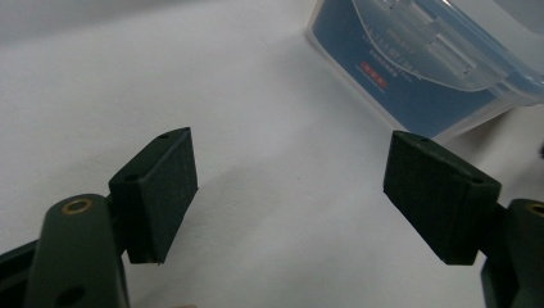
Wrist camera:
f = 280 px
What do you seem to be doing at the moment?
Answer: I seem to be holding my gripper open over a pale surface, but it isn't clear what I'm about to pick up.
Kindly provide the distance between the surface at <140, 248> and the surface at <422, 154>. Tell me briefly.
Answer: Best guess: 85 mm.
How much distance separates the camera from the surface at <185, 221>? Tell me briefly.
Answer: The camera is 118 mm from the surface at <185, 221>.
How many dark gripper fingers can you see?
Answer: Two fingers
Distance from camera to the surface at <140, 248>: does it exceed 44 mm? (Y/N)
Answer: Y
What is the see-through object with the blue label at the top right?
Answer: It looks like a clear plastic storage container with a clip-on lid.
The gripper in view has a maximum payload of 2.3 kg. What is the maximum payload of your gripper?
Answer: My gripper's maximum payload is 2.3 kg.
